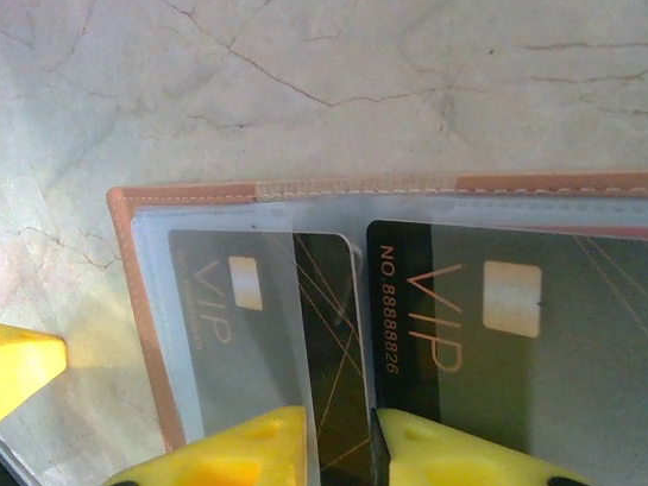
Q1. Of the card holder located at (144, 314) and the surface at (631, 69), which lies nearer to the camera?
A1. surface at (631, 69)

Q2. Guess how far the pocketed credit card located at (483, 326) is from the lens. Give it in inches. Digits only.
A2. 3.1

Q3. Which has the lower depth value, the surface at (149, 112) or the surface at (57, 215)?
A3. surface at (149, 112)

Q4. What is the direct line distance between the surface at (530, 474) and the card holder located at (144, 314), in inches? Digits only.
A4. 4.8

